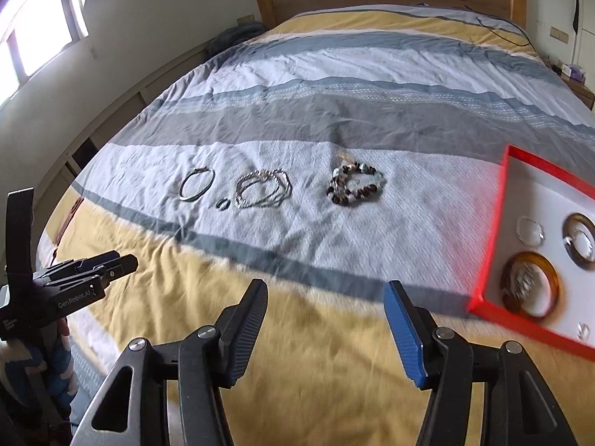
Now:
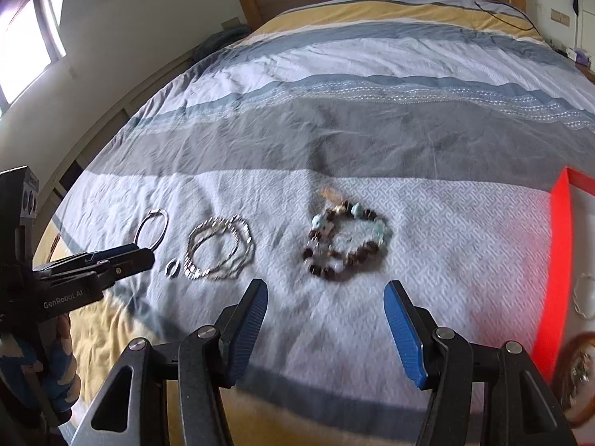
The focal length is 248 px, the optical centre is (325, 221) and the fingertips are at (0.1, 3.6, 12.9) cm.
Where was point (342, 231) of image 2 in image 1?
[353, 179]
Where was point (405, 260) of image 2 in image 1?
[394, 195]
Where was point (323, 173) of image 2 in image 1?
[340, 145]
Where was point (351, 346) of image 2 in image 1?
[359, 242]
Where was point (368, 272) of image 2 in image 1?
[370, 202]
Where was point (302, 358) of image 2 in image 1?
[326, 250]
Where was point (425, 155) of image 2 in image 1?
[411, 137]
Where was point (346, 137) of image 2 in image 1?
[356, 123]
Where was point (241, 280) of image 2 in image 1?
[282, 207]
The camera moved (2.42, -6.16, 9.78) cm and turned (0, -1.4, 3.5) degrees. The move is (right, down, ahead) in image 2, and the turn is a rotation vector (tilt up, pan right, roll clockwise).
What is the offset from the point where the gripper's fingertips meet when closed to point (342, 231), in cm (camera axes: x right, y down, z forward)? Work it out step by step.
Match in image 1: (353, 179)
Lens distortion: small
Corrected for the turn = (353, 179) rotated by (0, 1.4, -3.5) degrees = (357, 177)
Shift in y = 177 - 231 = -54 px
Pixels from centre = 177 - 221 = -44 px
Depth = (focal length * move down - pixels from centre * move ahead) / shift = (248 * (-6.16) - (-44) * 9.78) / (-54) = (-1527.68 - (-430.32)) / (-54) = -1097.36 / (-54) = 20.3 cm
Right of the camera = (x - centre x) * depth / focal length = (342 - 325) * 20.3 / 248 = 1.4 cm
Down from the camera = (y - centre y) * depth / focal length = (231 - 221) * 20.3 / 248 = 0.8 cm
Offset = (right, down, depth) - fingertips = (1.4, 0.8, 20.3) - (0.1, 3.6, 12.9) = (1.3, -2.8, 7.4) cm
Between the fingers? no
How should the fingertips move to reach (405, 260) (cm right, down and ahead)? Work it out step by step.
Match in image 1: (394, 195)
Lens distortion: small
Corrected for the turn = (394, 195) rotated by (0, 1.4, -3.5) degrees = (399, 190)
Shift in y = 190 - 260 = -70 px
Pixels from centre = 190 - 221 = -31 px
Depth = (focal length * move down - pixels from centre * move ahead) / shift = (248 * (-6.16) - (-31) * 9.78) / (-70) = (-1527.68 - (-303.18)) / (-70) = -1224.5 / (-70) = 17.5 cm
Right of the camera ~ 6.0 cm
Down from the camera ~ 2.9 cm
Offset = (right, down, depth) - fingertips = (6.0, 2.9, 17.5) - (0.1, 3.6, 12.9) = (5.9, -0.7, 4.6) cm
Between the fingers? no
